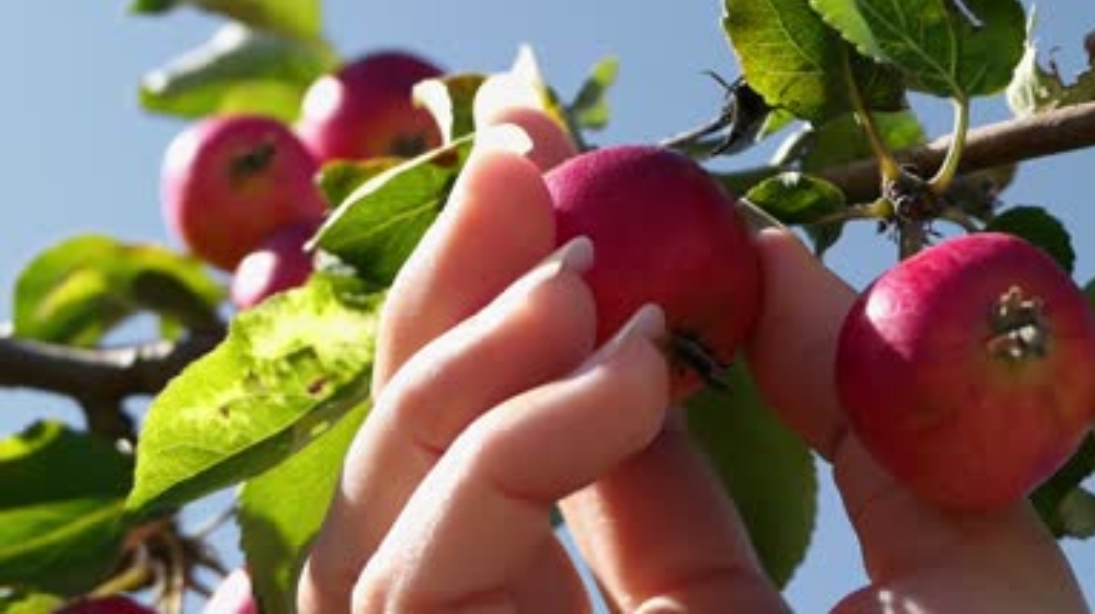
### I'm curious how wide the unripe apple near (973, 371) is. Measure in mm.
39

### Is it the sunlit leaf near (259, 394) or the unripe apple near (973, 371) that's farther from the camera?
sunlit leaf

